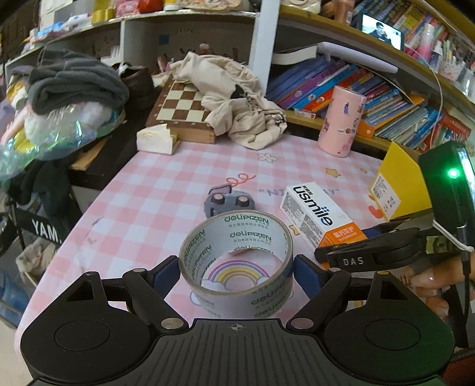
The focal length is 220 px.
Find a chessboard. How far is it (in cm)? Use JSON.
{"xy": [177, 107], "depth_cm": 43.0}
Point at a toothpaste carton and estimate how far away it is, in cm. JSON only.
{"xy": [324, 225], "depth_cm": 25.2}
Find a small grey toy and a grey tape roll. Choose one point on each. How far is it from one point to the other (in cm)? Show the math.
Small grey toy: at (221, 200), depth ≈ 26.1 cm
Grey tape roll: at (223, 233), depth ≈ 17.8 cm
Offset in the image plane ≈ 3.0 cm
Depth offset = 26.1 − 17.8 = 8.3 cm
Straight-line distance = √(offset in the image plane² + depth offset²) = √(3.0² + 8.3²) = 8.8 cm
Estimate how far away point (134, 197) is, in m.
0.305
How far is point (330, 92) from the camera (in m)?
0.546
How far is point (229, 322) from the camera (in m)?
0.061
